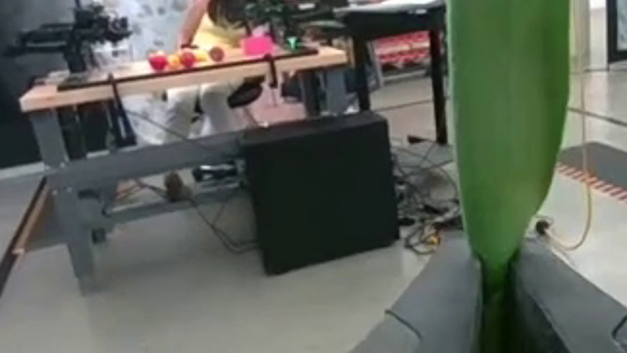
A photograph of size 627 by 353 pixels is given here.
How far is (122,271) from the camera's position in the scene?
2.953m

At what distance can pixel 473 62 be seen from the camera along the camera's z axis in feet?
0.292

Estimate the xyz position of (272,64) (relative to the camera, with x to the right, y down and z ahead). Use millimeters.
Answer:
(-152, -459, 2624)

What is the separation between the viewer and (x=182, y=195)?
10.388 feet

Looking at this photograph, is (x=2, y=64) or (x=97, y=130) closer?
(x=97, y=130)

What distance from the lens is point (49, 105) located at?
2.473 metres

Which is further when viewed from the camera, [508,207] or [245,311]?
[245,311]

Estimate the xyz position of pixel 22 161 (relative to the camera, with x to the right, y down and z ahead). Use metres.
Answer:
(-1.967, -0.114, 4.764)

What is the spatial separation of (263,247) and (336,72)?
0.922 metres

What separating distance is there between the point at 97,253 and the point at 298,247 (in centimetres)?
108.4

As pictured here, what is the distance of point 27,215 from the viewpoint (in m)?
3.910

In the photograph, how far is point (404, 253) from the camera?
265.5 centimetres

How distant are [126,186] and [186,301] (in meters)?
0.984

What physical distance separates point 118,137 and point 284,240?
793 mm

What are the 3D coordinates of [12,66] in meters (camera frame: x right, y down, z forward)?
(-1.970, -0.744, 4.597)

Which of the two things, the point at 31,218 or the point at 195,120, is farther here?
the point at 31,218

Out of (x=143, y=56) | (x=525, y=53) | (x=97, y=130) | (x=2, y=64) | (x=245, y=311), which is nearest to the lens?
(x=525, y=53)

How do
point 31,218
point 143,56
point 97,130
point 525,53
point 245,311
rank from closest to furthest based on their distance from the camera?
point 525,53, point 245,311, point 97,130, point 143,56, point 31,218

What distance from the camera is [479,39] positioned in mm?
88

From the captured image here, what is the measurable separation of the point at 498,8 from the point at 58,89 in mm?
2659

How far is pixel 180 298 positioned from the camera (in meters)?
2.613

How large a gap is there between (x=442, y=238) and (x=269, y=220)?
2.453 feet

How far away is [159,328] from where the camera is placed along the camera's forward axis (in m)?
2.413
